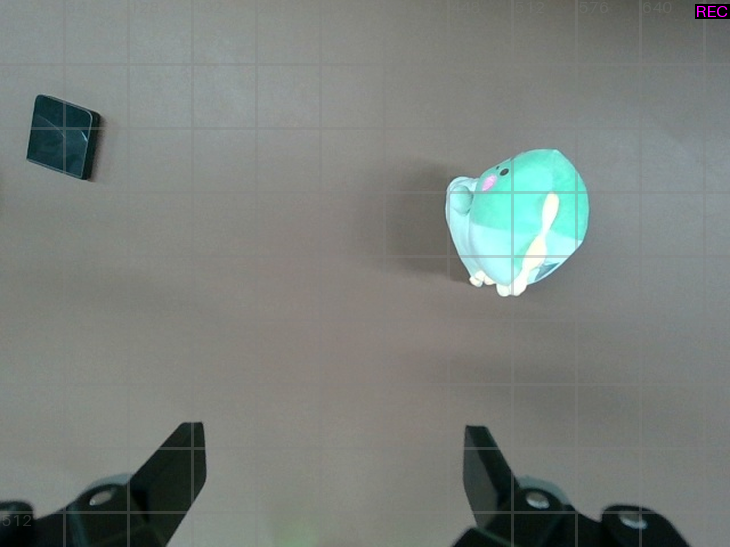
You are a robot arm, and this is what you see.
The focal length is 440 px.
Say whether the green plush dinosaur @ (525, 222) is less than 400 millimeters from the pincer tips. yep
